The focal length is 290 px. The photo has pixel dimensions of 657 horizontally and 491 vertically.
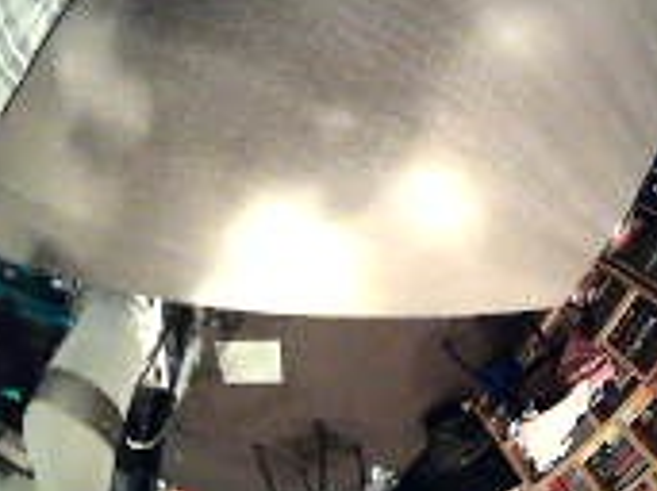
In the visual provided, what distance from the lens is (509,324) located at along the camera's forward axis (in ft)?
4.851

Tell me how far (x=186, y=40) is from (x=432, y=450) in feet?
6.916

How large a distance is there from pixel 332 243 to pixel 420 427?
2.157m

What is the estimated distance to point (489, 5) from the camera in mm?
153

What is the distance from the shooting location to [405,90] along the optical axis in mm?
182

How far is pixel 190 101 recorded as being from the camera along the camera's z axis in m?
0.171

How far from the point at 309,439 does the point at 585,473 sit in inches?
69.00

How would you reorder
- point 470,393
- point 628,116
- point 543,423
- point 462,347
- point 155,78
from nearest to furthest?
point 155,78 < point 628,116 < point 543,423 < point 462,347 < point 470,393

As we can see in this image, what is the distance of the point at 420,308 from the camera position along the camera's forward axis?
0.274 meters

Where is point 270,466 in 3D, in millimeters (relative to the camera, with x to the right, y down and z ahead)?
(-480, 1524, 1744)

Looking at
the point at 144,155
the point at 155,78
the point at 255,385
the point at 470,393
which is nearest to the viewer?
the point at 155,78

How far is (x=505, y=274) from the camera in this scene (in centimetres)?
27.3

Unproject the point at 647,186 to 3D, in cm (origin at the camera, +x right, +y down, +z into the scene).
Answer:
(189.0, -37.1, 103.2)

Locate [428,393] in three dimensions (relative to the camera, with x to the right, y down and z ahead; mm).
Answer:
(586, 938, 1610)

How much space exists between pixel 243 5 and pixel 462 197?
8.58 inches

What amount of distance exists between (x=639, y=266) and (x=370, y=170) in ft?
6.136

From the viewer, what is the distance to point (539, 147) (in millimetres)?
211

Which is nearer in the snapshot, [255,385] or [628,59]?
[628,59]

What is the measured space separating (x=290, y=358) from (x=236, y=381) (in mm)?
296

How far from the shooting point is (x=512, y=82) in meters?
0.182

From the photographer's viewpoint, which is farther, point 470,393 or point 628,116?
point 470,393

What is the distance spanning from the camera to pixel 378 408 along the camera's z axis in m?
1.589

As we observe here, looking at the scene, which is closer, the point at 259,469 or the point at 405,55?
the point at 405,55
